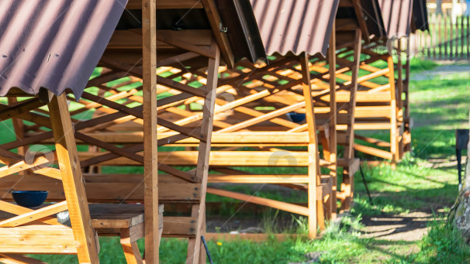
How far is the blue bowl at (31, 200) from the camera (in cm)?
498.4
